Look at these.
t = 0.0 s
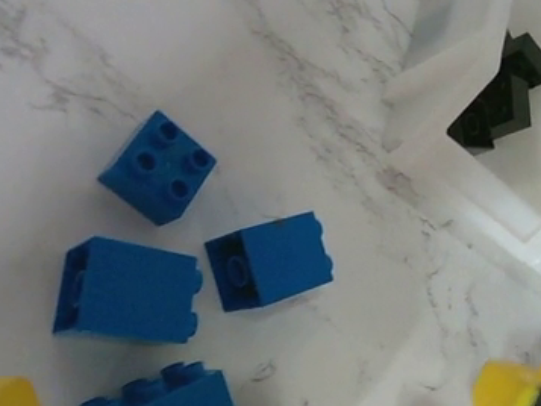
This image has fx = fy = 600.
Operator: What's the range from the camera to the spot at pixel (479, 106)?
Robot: 0.352 meters.
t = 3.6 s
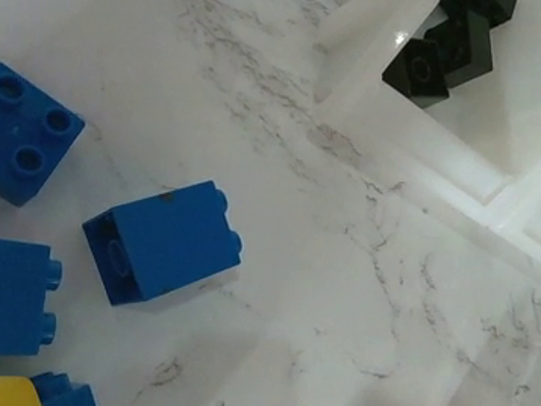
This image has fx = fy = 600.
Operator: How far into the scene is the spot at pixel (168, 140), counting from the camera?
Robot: 0.242 meters.
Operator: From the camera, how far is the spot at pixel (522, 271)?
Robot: 0.357 meters.
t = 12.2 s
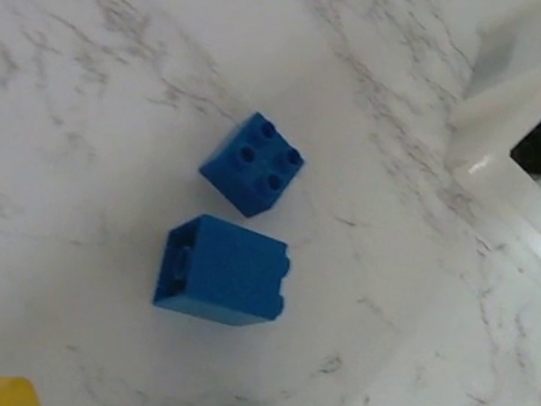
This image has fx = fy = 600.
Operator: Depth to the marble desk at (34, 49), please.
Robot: 0.235 meters.
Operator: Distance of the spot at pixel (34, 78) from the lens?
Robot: 0.233 meters.
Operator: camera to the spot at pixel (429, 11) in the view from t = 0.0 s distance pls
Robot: 0.363 meters.
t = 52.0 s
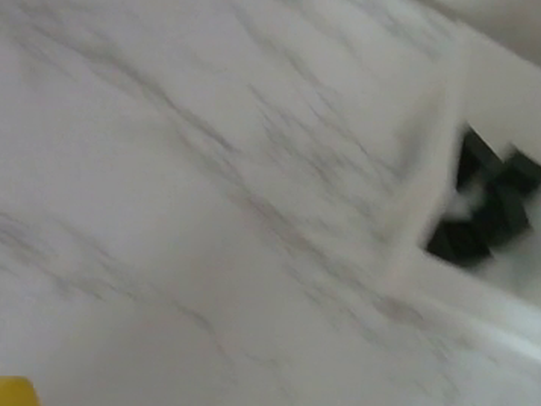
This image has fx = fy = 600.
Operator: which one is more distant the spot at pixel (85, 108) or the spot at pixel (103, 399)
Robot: The spot at pixel (85, 108).
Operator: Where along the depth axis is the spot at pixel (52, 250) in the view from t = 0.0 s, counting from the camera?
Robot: 0.225 meters.
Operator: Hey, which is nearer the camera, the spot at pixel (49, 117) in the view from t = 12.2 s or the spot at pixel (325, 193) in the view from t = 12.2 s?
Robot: The spot at pixel (49, 117) in the view from t = 12.2 s.
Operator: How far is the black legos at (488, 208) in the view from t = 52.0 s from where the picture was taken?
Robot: 0.376 meters.
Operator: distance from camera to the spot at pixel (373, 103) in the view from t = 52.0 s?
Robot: 0.426 meters.
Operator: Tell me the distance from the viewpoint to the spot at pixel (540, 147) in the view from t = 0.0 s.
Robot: 0.366 meters.
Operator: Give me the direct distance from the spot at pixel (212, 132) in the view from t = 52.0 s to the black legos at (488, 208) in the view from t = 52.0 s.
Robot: 0.182 meters.
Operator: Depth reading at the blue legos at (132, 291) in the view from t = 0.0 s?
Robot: 0.205 meters.
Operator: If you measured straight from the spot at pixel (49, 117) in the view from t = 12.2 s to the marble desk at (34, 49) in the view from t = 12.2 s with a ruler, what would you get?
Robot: 0.027 meters.
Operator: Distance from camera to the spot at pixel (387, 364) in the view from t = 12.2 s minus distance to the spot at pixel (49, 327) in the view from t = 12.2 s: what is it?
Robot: 0.077 meters.
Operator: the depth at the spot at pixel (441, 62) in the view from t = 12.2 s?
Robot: 0.372 meters.
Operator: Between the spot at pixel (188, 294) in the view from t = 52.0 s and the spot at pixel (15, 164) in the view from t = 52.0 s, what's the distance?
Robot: 0.107 meters.
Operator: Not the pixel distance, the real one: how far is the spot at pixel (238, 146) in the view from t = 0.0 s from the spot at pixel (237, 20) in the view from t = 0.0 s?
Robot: 0.064 meters.
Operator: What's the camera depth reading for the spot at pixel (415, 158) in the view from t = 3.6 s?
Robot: 0.273 meters.
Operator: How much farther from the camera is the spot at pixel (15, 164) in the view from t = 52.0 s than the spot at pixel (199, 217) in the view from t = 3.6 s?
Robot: 0.101 meters.
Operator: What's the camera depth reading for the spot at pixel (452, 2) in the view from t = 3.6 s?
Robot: 0.346 meters.
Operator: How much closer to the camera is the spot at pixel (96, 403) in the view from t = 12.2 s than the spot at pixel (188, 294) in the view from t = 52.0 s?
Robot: 0.087 meters.
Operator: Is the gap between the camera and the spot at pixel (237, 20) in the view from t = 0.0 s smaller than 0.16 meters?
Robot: No.
